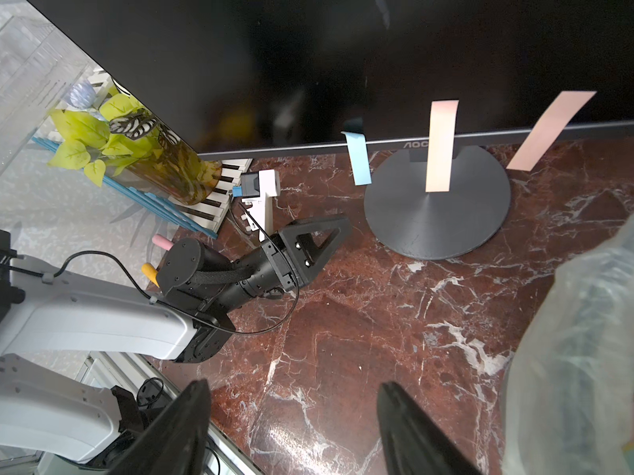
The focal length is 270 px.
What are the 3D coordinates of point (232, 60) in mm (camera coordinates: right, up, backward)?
(-76, 146, -231)

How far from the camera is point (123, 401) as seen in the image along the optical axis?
0.356 meters

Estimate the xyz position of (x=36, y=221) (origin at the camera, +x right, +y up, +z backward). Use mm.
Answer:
(-536, 28, -457)

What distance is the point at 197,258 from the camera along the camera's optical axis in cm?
28.1

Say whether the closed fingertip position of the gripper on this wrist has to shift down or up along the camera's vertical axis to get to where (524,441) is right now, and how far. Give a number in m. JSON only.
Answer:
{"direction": "down", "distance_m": 0.027}

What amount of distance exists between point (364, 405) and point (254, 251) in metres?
0.241

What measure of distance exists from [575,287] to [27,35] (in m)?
0.717

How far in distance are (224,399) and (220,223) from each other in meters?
0.323

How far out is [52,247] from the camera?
487 mm

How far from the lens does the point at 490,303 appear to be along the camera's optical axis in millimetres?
363

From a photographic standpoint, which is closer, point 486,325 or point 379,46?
point 379,46

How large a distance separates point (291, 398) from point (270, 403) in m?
0.037

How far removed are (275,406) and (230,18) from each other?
1.459 feet

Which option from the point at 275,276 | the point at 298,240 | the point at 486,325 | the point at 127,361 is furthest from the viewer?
the point at 127,361

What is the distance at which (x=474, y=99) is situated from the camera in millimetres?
226

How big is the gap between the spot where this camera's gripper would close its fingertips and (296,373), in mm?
348

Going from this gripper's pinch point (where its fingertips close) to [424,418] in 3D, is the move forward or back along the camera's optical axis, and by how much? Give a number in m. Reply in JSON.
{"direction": "back", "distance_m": 0.019}

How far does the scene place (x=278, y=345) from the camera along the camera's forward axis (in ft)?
1.429

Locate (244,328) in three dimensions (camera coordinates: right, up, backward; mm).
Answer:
(-134, -154, -470)

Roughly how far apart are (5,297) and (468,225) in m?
0.486

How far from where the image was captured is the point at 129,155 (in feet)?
1.470

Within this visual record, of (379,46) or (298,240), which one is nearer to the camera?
(379,46)

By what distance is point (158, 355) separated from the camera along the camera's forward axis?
0.289 meters

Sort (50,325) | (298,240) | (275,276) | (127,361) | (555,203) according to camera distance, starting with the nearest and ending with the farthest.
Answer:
(50,325)
(298,240)
(275,276)
(555,203)
(127,361)

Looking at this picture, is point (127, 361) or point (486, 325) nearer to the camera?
point (486, 325)

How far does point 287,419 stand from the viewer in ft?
1.277

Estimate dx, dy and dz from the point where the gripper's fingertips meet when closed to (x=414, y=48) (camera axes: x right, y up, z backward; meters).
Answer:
(0.076, 0.176, -0.103)
